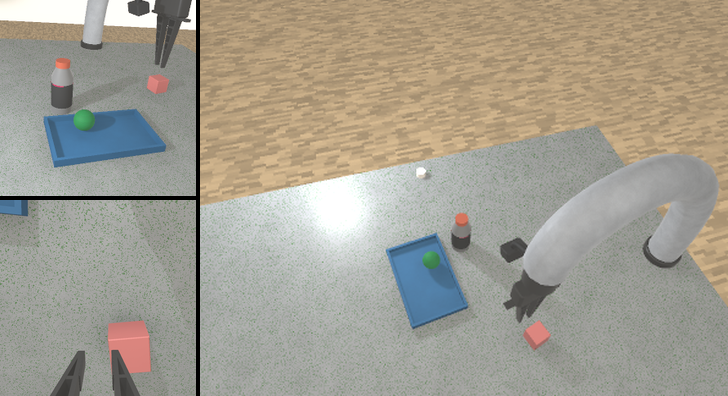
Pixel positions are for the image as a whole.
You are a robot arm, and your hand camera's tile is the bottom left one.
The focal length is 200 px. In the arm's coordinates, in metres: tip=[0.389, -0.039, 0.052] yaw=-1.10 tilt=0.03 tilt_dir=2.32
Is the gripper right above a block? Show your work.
Block: pixel (131, 345)
Where the gripper would land: (103, 313)
Offset right in the picture ≈ 0.027 m
Offset up in the picture ≈ -0.017 m
Picture right, in the arm's axes = (cos(yaw), sin(yaw)) = (cos(-1.10), sin(-1.10)) = (0.454, -0.891)
Picture up, in the arm's axes = (-sin(yaw), cos(yaw)) = (0.891, 0.454)
Move = offset right × picture right + offset up × picture up = 0.027 × (0.454, -0.891) + (-0.017) × (0.891, 0.454) = (-0.003, -0.032) m
Target = tip + move = (0.389, -0.039) + (-0.003, -0.032) = (0.386, -0.071) m
Distance to move = √((-0.003)² + (-0.032)²) = 0.032 m
Lined up (within 0.02 m)? 0.032 ≥ 0.02, so no
